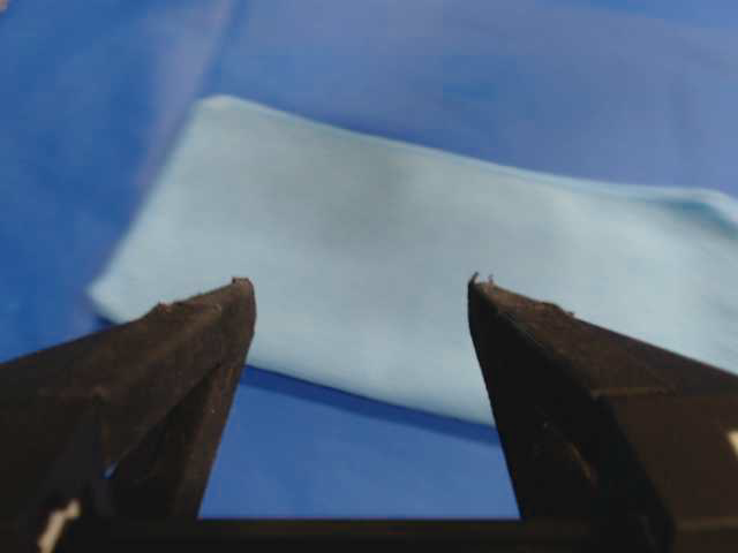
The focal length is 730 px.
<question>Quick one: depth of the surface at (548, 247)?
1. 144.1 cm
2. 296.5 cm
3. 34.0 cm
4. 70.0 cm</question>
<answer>3. 34.0 cm</answer>
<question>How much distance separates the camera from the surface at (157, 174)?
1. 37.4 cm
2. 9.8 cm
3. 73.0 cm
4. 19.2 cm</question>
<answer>1. 37.4 cm</answer>
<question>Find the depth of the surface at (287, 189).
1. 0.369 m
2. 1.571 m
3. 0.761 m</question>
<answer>1. 0.369 m</answer>
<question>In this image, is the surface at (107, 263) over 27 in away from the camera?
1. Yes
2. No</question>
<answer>2. No</answer>
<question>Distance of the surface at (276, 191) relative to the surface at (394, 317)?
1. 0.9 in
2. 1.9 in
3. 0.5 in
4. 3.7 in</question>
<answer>4. 3.7 in</answer>
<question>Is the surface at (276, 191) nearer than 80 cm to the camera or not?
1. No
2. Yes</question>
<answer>2. Yes</answer>
